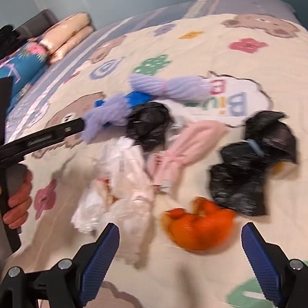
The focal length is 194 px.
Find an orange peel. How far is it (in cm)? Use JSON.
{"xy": [199, 227], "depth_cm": 15.7}
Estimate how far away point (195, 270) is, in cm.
16.7
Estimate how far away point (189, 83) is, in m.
0.259
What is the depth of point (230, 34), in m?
0.384
